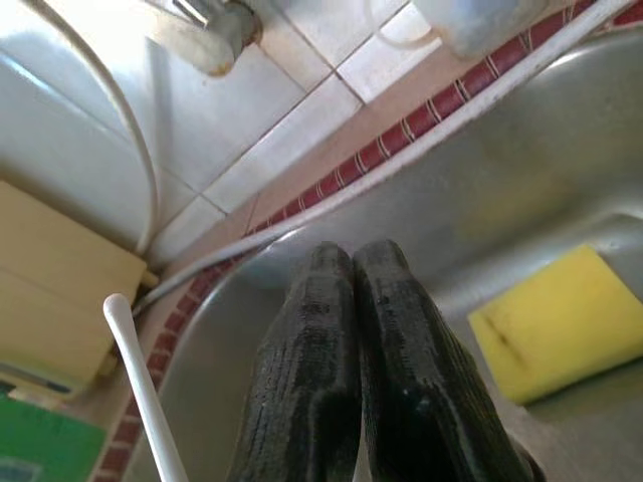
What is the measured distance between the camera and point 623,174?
0.714 ft

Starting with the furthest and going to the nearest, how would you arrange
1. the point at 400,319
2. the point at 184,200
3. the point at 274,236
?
the point at 184,200 → the point at 274,236 → the point at 400,319

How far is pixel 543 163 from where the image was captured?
230 mm

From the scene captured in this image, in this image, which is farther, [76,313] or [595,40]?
[76,313]

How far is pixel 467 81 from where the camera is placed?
0.23 m

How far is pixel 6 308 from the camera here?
34.1cm

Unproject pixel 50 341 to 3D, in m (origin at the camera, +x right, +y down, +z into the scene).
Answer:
(-0.236, 0.094, 0.351)

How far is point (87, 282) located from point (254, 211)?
0.19m

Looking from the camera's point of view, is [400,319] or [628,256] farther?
[628,256]

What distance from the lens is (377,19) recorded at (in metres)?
0.28

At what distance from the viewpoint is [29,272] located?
0.37 metres

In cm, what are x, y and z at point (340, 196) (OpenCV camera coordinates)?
(1.3, -2.6, 27.1)

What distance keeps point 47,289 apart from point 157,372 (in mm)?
135

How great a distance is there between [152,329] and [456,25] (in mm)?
356

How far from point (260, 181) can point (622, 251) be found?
0.29 meters

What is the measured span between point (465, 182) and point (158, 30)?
201 millimetres

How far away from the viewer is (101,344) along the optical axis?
0.38 meters

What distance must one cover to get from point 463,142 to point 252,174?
0.21 metres

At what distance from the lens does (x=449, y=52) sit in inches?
10.36

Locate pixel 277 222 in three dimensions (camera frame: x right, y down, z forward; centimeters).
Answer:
(-3.5, -1.0, 32.2)

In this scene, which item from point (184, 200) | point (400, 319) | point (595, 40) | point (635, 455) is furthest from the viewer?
point (184, 200)

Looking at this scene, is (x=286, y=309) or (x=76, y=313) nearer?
(x=286, y=309)

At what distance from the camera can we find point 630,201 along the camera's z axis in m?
0.23
